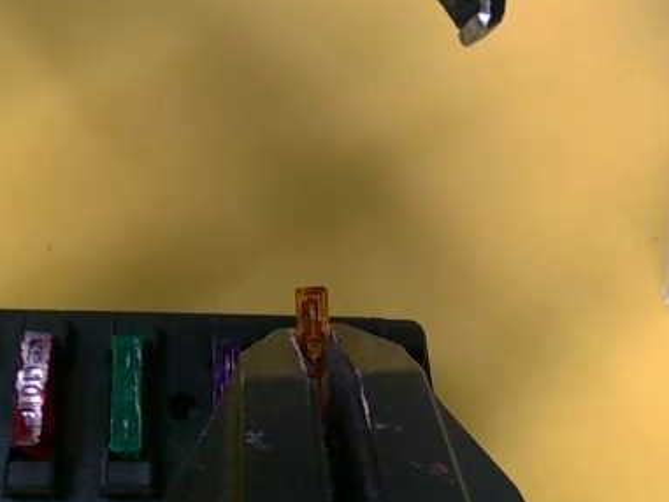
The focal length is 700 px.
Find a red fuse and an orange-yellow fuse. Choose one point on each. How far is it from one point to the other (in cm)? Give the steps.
Red fuse: pixel (30, 434), depth ~ 11.2 cm
Orange-yellow fuse: pixel (311, 301), depth ~ 11.2 cm
Gap in the image plane ~ 5.0 cm
Depth gap = 11.2 - 11.2 = 0.0 cm
Total distance = sqrt(gap in the image plane**2 + depth gap**2) = sqrt(5.0**2 + 0.0**2) = 5.0 cm
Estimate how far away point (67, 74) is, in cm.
17.2
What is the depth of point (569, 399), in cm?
15.4
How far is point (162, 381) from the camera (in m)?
0.125
